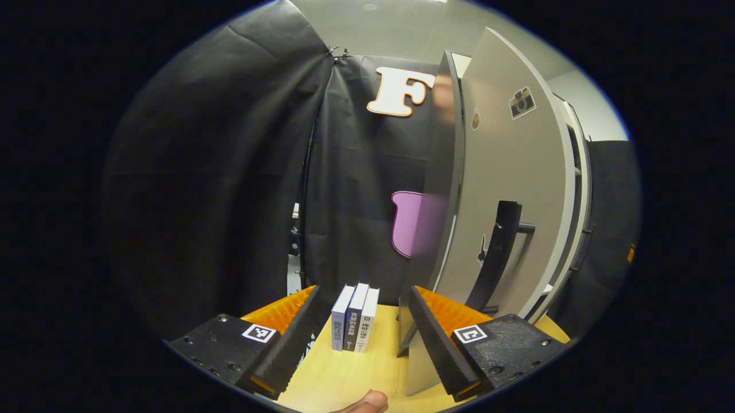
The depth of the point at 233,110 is 29.2 cm.
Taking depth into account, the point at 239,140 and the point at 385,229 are 58.8 cm apart.
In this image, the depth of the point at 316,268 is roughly 66.7 cm.
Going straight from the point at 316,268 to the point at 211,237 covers 42.5 cm.
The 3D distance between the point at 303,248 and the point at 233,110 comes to 57.5 cm.
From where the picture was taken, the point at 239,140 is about 34.5 cm away.
